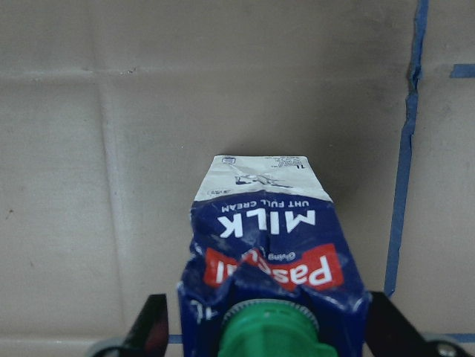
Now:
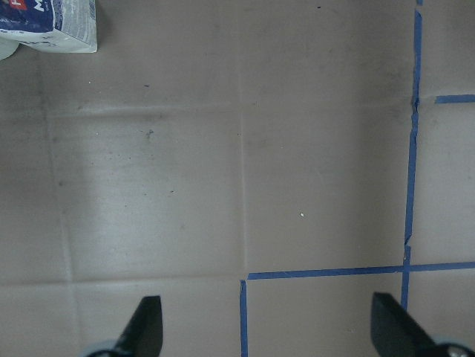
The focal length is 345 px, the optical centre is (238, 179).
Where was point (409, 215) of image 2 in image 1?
[393, 261]
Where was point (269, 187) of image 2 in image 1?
[163, 209]
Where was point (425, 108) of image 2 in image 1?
[432, 86]
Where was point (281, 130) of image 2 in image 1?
[180, 118]
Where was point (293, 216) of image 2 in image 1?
hidden
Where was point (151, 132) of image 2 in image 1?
out of view
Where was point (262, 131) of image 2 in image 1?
[147, 118]
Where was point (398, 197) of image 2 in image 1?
[377, 233]
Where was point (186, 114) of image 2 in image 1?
[18, 86]
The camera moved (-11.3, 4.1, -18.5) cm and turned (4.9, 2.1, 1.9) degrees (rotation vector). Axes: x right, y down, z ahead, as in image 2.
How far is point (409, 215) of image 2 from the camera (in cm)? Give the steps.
Same point in image 1: (393, 261)
Lens distortion: small
Without the rotation = (393, 261) rotated by (-4.9, -2.1, -1.9) degrees = (385, 286)
Parallax in y = 286 - 215 = 71 px
Pixels from centre = 286 - 179 = 107 px
Depth = (focal length × move down - pixels from centre × move ahead) / parallax = (345 × 4.1 - 107 × (-18.5)) / 71 = (1414.5 - (-1979.5)) / 71 = 3394 / 71 = 47.8 cm
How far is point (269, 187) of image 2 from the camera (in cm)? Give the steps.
Same point in image 1: (163, 209)
Lens distortion: small
Without the rotation = (163, 209) rotated by (-4.9, -2.1, -1.9) degrees = (150, 242)
Parallax in x = 150 - 269 = -119 px
Pixels from centre = 150 - 238 = -88 px
Depth = (focal length × move right - pixels from centre × move ahead) / parallax = (345 × (-11.3) - (-88) × (-18.5)) / (-119) = (-3898.5 - 1628) / (-119) = -5526.5 / (-119) = 46.4 cm
